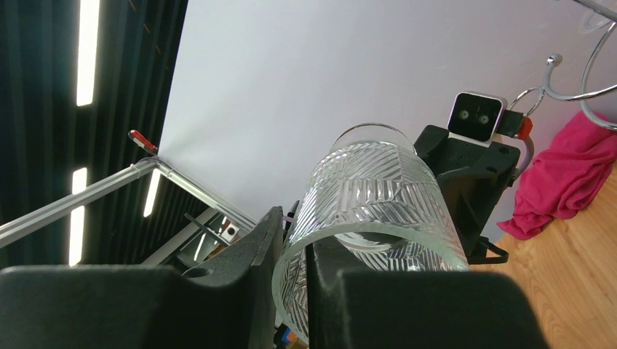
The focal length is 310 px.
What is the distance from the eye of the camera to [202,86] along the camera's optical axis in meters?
0.875

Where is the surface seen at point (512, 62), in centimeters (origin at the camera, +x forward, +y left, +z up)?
(60.4, -40.3, 21.6)

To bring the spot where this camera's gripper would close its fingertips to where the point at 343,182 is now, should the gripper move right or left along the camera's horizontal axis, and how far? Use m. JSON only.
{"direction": "right", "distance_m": 0.021}

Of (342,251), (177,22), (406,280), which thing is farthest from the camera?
(177,22)

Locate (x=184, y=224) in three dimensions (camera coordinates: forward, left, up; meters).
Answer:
(4.757, 1.845, -0.787)

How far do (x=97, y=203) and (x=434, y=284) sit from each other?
11.154ft

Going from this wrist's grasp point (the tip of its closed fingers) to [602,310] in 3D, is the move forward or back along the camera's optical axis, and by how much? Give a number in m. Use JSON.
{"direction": "forward", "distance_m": 0.252}

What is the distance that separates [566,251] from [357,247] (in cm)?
54.2

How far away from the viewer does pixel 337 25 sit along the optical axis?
2.255 feet

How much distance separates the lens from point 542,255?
21.55 inches

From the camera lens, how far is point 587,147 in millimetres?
541

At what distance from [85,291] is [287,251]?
3.08 inches

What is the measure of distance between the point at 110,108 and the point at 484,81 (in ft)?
8.066

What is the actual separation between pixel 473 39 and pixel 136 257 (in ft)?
14.407

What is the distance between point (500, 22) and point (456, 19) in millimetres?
78

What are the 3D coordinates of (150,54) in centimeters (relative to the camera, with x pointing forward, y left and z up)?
(238.4, 118.6, 90.5)

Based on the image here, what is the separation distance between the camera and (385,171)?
0.409ft

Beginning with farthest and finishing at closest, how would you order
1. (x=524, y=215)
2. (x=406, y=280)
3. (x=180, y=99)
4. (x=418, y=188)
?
(x=180, y=99), (x=524, y=215), (x=418, y=188), (x=406, y=280)

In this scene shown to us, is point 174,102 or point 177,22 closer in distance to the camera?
point 174,102

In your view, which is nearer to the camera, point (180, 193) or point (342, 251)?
point (342, 251)

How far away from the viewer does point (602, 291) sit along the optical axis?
0.415 m

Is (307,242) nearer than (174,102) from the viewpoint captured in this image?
Yes

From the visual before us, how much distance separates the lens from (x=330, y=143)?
80.9 centimetres

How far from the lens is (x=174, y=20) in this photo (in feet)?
7.946

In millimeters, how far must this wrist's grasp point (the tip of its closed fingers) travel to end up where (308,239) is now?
47

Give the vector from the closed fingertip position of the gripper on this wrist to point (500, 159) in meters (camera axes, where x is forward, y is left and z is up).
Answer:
(0.086, -0.154, 0.029)

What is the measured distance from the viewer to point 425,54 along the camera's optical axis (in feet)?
2.135
